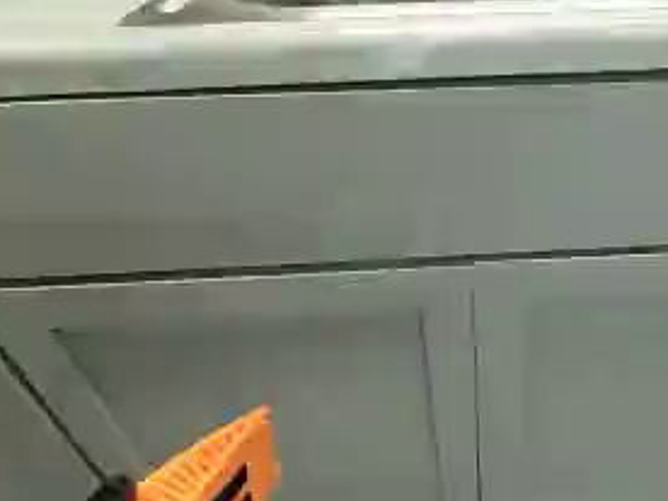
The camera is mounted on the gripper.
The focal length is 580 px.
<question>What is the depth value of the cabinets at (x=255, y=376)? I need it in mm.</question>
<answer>The cabinets at (x=255, y=376) sits about 629 mm away.</answer>
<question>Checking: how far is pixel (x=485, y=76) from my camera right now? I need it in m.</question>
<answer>Its depth is about 0.421 m.</answer>
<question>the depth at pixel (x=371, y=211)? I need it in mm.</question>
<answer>Around 494 mm.</answer>
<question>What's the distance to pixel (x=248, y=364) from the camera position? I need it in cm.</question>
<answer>61.5 cm, roughly.</answer>
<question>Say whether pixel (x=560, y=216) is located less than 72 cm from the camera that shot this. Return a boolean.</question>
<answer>True</answer>
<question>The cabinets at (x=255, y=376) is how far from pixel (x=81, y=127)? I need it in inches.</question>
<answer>10.9 in or so.</answer>
